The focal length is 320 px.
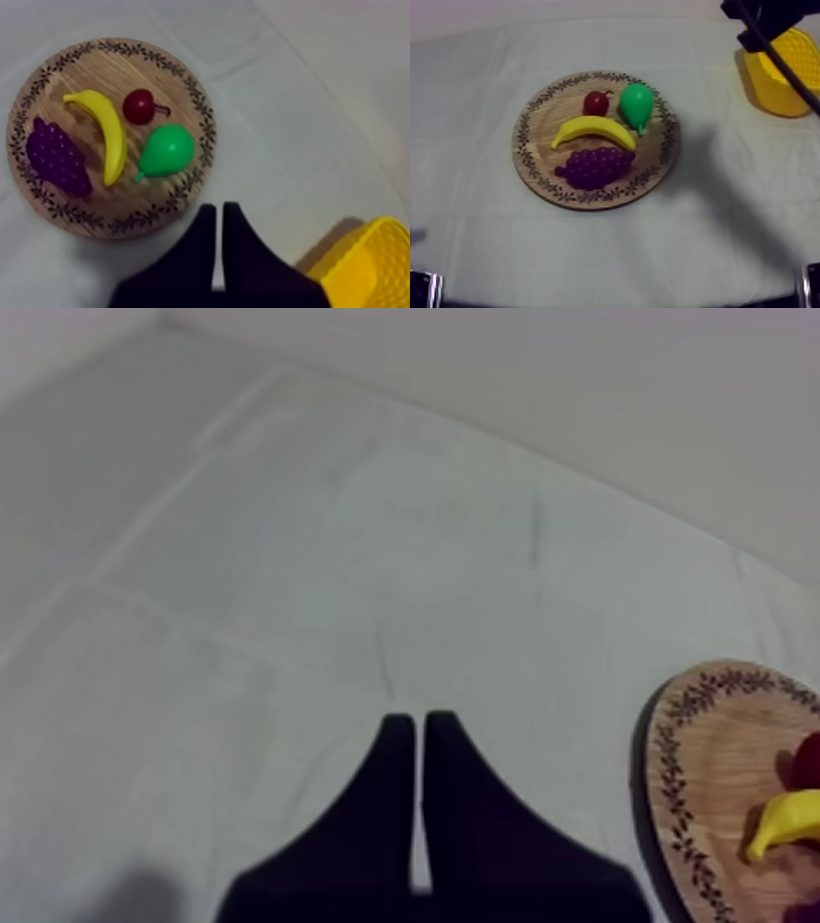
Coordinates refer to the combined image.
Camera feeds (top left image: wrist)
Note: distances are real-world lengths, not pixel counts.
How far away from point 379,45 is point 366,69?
0.056 meters

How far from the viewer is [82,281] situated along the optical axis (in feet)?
1.182

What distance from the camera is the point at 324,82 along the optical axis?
1.858 feet

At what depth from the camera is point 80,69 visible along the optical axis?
0.444 m

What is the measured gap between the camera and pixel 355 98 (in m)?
0.542

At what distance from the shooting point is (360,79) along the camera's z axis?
51.8 cm

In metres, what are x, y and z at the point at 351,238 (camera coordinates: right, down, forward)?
(0.193, 0.114, 0.380)

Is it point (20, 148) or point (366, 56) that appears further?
point (366, 56)

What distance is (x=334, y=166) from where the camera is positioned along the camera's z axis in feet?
1.697

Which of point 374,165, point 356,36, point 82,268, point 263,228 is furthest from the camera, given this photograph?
point 374,165

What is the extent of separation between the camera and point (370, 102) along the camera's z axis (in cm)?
52.5

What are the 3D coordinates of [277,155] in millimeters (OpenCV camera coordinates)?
(114, 2, 492)

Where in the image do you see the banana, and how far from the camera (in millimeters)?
(107, 135), 394 millimeters

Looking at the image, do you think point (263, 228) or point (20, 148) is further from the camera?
point (263, 228)

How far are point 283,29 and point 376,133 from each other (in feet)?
0.894

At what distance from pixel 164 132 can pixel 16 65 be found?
0.271 meters

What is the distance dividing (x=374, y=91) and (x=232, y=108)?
0.263 metres

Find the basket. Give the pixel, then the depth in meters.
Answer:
(372,265), 0.470 meters

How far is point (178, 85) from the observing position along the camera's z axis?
473 mm

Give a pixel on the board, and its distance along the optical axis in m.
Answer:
(86, 73), 0.446 m
